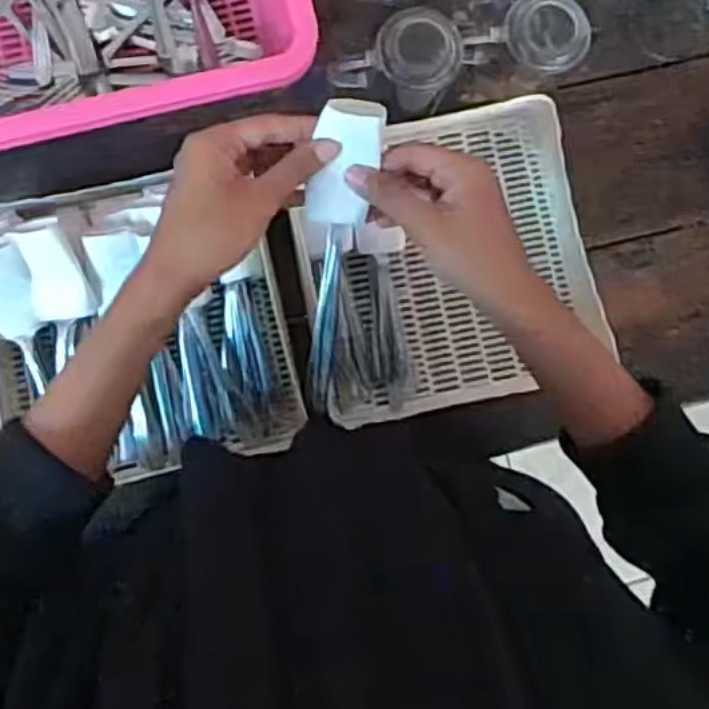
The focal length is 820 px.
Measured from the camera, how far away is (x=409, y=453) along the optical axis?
52.1 cm

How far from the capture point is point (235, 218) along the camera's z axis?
41.4cm

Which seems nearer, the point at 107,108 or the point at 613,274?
the point at 107,108

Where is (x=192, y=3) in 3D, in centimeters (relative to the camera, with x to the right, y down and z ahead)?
(-12.4, -27.0, 58.4)

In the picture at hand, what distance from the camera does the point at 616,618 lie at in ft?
1.54

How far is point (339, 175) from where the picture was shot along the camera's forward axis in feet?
1.50

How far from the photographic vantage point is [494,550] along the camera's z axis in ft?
1.65

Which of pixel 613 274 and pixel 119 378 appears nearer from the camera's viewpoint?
pixel 119 378

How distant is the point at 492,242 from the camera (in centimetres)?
45.5

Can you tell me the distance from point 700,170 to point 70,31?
51.7 centimetres

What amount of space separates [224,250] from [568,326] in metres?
0.19

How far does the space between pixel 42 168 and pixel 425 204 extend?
0.32 metres

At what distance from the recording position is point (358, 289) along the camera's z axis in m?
0.62

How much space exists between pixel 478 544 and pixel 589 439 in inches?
3.72

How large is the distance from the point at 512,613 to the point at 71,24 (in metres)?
0.50

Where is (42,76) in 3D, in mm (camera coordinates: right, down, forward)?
(-238, -211, 582)

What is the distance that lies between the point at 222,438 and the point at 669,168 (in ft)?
1.38

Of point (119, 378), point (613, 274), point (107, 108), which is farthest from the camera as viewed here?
point (613, 274)

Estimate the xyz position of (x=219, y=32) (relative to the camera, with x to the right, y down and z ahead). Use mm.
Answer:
(-104, -249, 591)

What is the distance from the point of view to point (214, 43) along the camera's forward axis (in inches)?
23.10

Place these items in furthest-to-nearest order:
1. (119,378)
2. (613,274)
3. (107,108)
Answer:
(613,274) → (107,108) → (119,378)

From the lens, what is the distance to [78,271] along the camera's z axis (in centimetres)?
55.1
